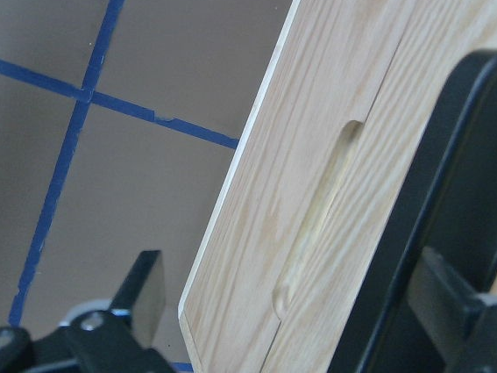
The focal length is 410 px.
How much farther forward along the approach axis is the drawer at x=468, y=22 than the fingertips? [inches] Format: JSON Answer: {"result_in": 1.5}
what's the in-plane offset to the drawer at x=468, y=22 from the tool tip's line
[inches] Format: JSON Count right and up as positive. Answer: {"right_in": 3.1, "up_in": 3.7}
